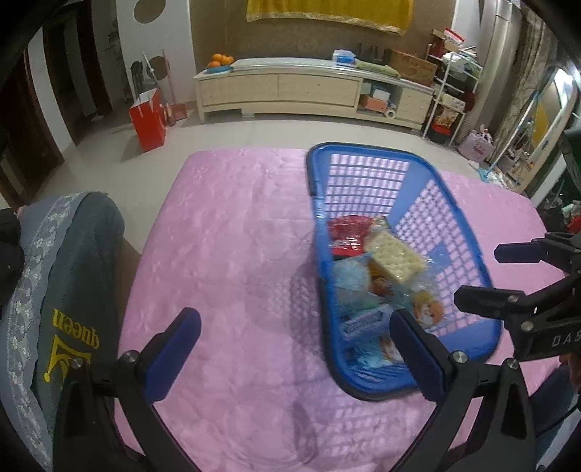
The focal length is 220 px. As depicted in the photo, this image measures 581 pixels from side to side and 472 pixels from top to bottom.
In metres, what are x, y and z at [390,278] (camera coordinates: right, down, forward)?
(0.111, 0.041, 0.240)

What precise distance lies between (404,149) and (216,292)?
1482 mm

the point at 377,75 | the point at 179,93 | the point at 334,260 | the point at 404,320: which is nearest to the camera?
the point at 404,320

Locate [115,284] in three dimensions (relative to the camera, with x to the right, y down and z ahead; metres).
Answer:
(-0.467, 0.107, 0.437)

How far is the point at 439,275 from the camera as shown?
228 millimetres

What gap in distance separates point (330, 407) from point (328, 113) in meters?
1.608

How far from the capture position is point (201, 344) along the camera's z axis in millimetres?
232

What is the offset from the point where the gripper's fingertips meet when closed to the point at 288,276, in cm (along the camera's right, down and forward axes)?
(-0.6, 0.8, 15.9)

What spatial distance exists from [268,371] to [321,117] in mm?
1600

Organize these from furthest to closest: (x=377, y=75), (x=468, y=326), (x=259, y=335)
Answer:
(x=377, y=75) → (x=259, y=335) → (x=468, y=326)

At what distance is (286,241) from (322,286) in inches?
6.85

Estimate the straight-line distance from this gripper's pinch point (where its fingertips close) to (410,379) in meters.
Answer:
0.097

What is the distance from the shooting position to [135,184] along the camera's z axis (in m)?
1.002

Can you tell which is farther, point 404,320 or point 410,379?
point 410,379

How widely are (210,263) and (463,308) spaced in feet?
0.956

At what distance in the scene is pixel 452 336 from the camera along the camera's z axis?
0.181 m

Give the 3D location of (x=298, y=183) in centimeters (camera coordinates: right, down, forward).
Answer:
(0.8, -10.7, 38.9)

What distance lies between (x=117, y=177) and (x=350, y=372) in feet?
5.159

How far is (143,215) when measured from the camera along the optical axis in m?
0.884

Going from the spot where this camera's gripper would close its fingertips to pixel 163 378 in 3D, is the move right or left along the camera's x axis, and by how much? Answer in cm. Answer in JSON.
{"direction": "left", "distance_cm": 5.0}

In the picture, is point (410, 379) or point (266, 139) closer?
point (410, 379)

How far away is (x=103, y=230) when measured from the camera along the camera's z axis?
40.1cm

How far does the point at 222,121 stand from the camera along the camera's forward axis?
1350 mm

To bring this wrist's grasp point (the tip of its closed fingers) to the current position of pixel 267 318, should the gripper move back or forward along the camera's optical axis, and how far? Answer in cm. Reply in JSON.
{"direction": "forward", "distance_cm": 12.5}

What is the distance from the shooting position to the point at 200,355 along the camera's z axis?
0.224 meters

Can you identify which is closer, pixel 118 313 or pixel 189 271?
pixel 189 271

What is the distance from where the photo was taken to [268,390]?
0.681ft
